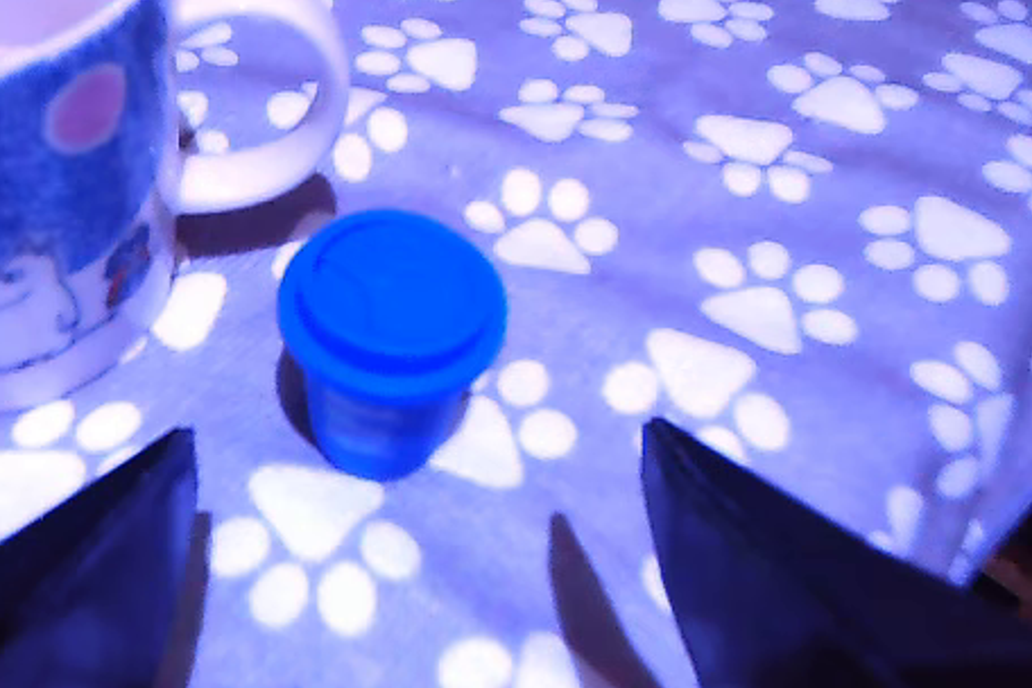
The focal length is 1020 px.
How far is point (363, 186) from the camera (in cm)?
23.1
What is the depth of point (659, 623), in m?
0.168
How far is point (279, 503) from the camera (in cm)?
17.7
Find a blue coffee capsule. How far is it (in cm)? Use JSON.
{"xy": [390, 304], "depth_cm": 15.8}
